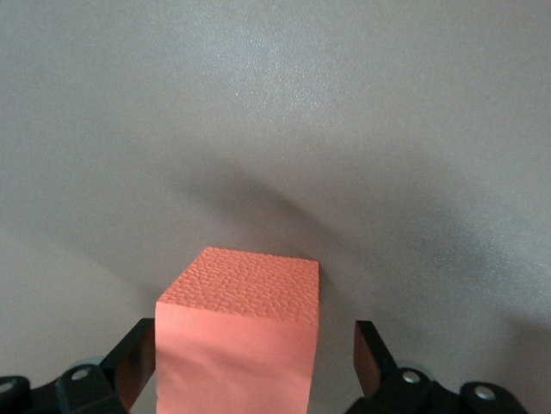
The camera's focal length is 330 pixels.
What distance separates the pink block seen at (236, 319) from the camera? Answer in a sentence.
I'd estimate 123 mm.
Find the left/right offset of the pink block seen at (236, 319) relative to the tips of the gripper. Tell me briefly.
About 5 mm to the left.
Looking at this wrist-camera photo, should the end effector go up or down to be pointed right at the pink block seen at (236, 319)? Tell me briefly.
Up, in the image.
